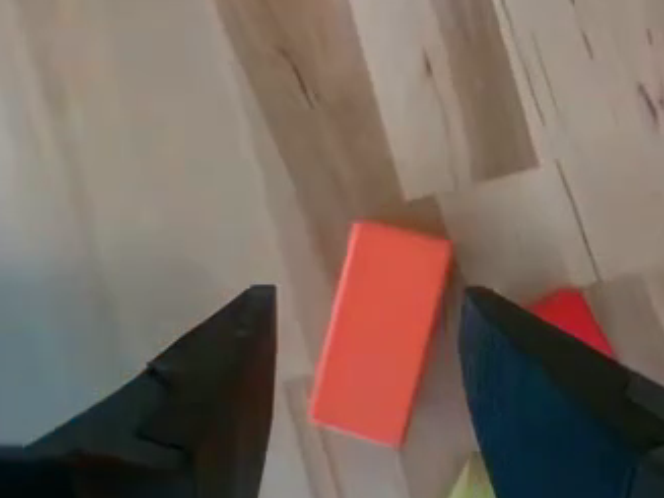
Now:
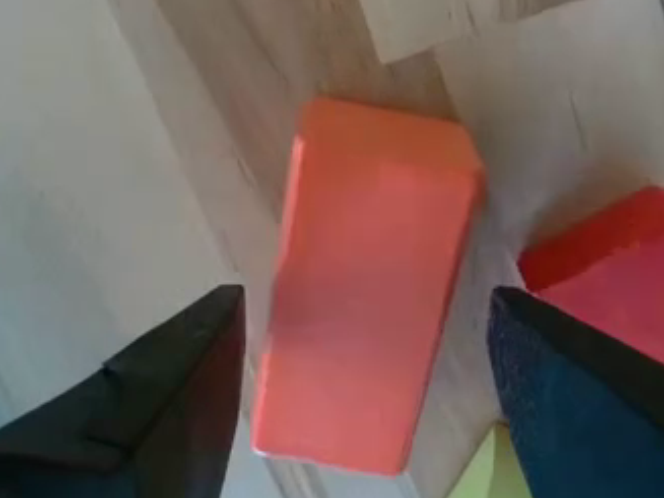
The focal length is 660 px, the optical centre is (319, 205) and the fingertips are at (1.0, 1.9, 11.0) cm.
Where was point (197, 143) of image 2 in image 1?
[294, 242]
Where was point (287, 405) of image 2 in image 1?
[331, 393]
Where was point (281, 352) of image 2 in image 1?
[332, 357]
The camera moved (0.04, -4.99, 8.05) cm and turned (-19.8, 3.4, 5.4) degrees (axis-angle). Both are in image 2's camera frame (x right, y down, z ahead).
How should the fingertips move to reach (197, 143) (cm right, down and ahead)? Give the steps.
In image 1: (294, 242)
Lens distortion: small
Corrected for the turn = (294, 242) rotated by (19.8, -3.4, -5.4) degrees = (245, 13)
Shift in y = 13 - 143 = -130 px
Pixels from centre = 13 - 205 = -192 px
Depth = (focal length * move down - pixels from centre * move ahead) / shift = (660 * (-4.99) - (-192) * 8.05) / (-130) = (-3293.4 - (-1545.6)) / (-130) = -1747.8 / (-130) = 13.4 cm
Right of the camera = (x - centre x) * depth / focal length = (197 - 319) * 13.4 / 660 = -2.5 cm
Down from the camera = (y - centre y) * depth / focal length = (143 - 205) * 13.4 / 660 = -1.3 cm
Offset = (right, down, depth) - fingertips = (-2.5, -1.3, 13.4) - (1.0, 1.9, 11.0) = (-3.5, -3.2, 2.4) cm
Is that point where the fingertips would close? no
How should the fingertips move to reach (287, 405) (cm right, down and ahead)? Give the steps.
In image 1: (331, 393)
Lens distortion: small
Corrected for the turn = (331, 393) rotated by (19.8, -3.4, -5.4) degrees = (298, 160)
Shift in y = 160 - 405 = -245 px
Pixels from centre = 160 - 205 = -45 px
Depth = (focal length * move down - pixels from centre * move ahead) / shift = (660 * (-4.99) - (-45) * 8.05) / (-245) = (-3293.4 - (-362.25)) / (-245) = -2931.15 / (-245) = 12.0 cm
Right of the camera = (x - centre x) * depth / focal length = (287 - 319) * 12.0 / 660 = -0.6 cm
Down from the camera = (y - centre y) * depth / focal length = (405 - 205) * 12.0 / 660 = 3.6 cm
Offset = (right, down, depth) - fingertips = (-0.6, 3.6, 12.0) - (1.0, 1.9, 11.0) = (-1.6, 1.7, 1.0) cm
Is that point where the fingertips would close? no
